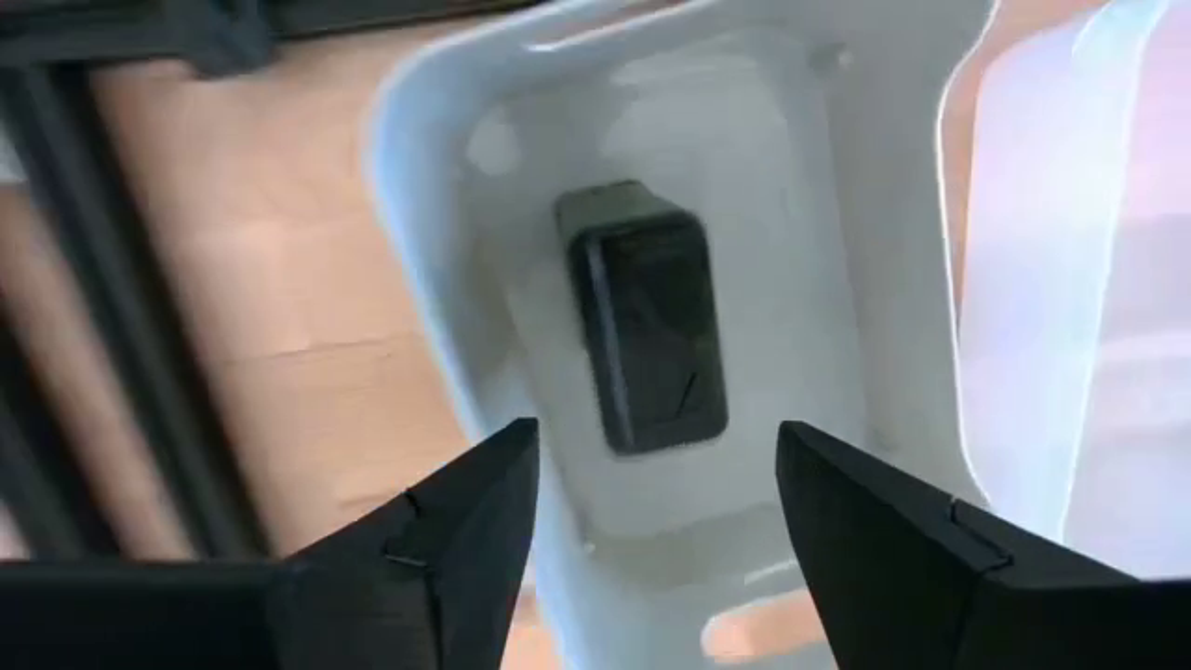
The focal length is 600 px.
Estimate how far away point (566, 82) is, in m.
0.192
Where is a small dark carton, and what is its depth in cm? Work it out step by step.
Pixel: (642, 337)
Edge pixels: (584, 328), (712, 299)
Size in the image = sqrt((712 - 584)^2 + (328 - 299)^2) = 131 px
True size ≈ 3.0 cm
Distance from the camera = focal length * true size / size in the image = 600 * 3.0 / 131 = 13.7 cm
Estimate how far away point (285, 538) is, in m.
0.244
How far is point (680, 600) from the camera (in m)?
0.270
